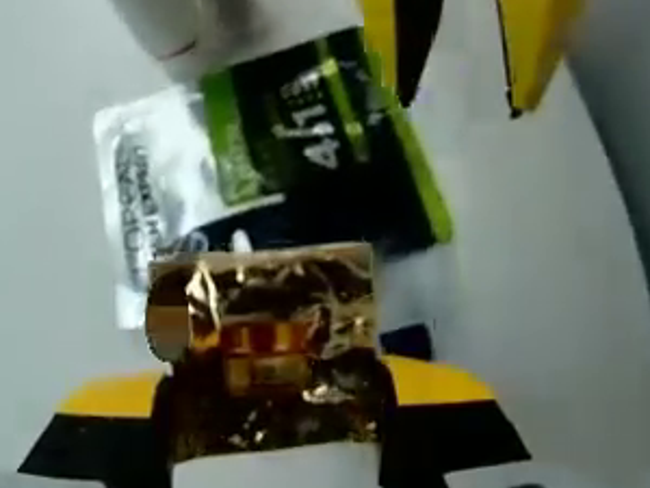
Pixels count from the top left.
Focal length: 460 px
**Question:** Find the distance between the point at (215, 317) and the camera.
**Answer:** It's 123 millimetres away.

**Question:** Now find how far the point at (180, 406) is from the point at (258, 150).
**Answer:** ~131 millimetres

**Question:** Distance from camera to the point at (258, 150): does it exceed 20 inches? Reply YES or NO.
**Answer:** NO

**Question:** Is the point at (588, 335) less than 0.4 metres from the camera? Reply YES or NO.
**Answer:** YES

